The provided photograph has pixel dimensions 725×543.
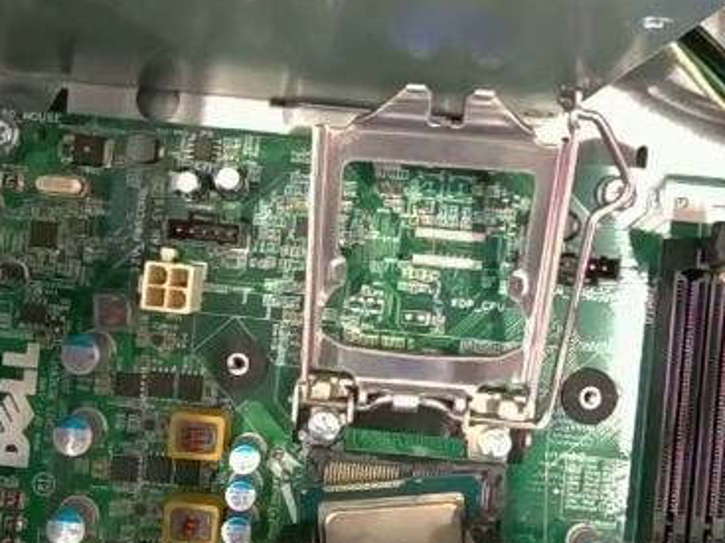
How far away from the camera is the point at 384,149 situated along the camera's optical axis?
0.145 m

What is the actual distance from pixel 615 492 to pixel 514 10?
0.371 ft

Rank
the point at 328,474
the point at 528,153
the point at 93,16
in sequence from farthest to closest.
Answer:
the point at 328,474 → the point at 528,153 → the point at 93,16

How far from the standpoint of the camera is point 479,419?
16.4cm

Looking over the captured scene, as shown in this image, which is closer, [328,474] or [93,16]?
[93,16]

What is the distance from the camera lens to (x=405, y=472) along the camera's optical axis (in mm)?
165

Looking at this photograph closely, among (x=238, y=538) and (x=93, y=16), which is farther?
(x=238, y=538)

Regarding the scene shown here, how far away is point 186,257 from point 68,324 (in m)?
0.029

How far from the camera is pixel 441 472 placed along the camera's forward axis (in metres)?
0.165

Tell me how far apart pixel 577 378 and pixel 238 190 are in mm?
83

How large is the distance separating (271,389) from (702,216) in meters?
0.100

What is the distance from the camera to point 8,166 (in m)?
0.166

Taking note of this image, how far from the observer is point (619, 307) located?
0.171 m

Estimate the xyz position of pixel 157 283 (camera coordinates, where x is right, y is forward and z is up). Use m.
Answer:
(-0.042, 0.158, -0.002)

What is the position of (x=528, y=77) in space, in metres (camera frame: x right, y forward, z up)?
(0.029, 0.136, 0.034)

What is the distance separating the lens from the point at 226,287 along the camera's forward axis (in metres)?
0.168

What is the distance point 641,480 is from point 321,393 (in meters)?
0.072

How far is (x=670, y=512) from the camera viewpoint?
16.6 cm

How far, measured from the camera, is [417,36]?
0.117m

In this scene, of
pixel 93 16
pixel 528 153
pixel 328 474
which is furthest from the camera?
pixel 328 474

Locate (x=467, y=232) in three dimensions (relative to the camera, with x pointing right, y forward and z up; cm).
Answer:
(2.3, 16.9, 0.9)

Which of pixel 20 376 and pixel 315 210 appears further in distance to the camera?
pixel 20 376

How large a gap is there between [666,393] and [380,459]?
62 mm
